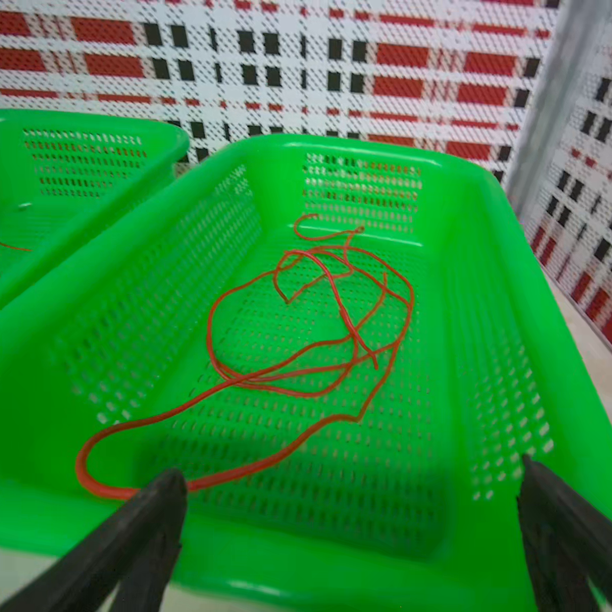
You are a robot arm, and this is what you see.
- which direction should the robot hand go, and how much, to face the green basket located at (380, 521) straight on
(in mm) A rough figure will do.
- 17mm right, 94mm down
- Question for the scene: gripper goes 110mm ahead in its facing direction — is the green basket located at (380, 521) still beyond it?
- no
